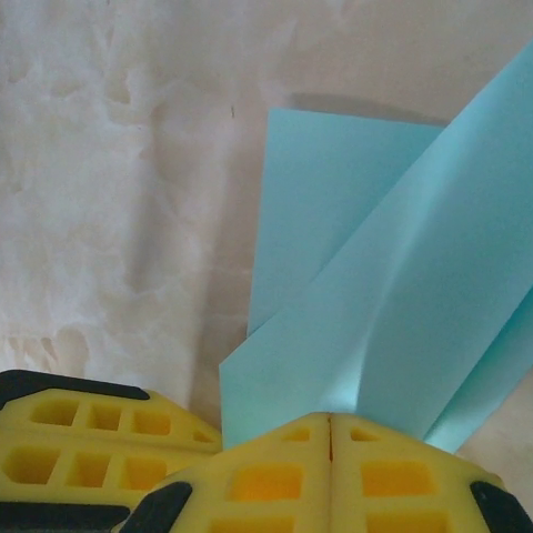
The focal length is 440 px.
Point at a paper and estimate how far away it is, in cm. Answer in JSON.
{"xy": [383, 335], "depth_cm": 9.0}
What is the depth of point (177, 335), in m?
0.14
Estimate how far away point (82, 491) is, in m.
0.09
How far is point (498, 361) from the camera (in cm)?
8.2
